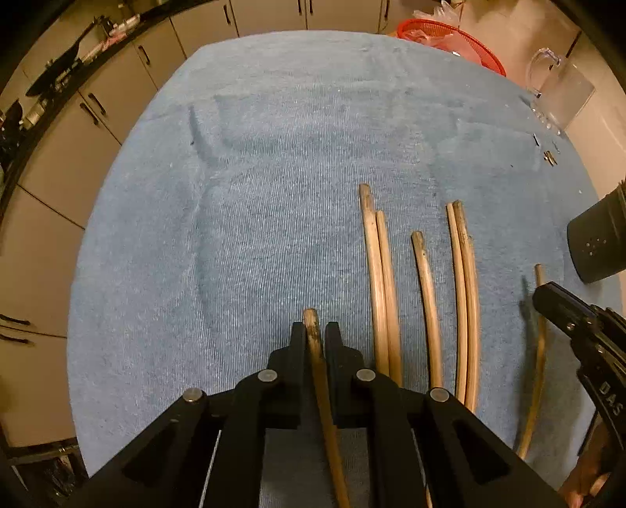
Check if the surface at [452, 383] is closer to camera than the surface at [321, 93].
Yes
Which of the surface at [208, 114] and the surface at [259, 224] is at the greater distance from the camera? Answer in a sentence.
Comparing the surface at [208, 114] with the surface at [259, 224], the object at greater depth is the surface at [208, 114].
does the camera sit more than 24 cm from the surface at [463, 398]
No
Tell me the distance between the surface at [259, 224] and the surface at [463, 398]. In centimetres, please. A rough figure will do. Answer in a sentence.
The 3D distance between the surface at [259, 224] and the surface at [463, 398] comes to 17 cm.
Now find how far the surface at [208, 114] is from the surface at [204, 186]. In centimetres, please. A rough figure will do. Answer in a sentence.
The distance of the surface at [204, 186] from the surface at [208, 114] is about 9 cm.
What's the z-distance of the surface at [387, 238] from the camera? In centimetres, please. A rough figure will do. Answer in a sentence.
The estimated depth of the surface at [387, 238] from the camera is 14 cm.
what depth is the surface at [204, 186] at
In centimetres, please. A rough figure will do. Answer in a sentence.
Looking through the camera, the surface at [204, 186] is about 15 cm away.
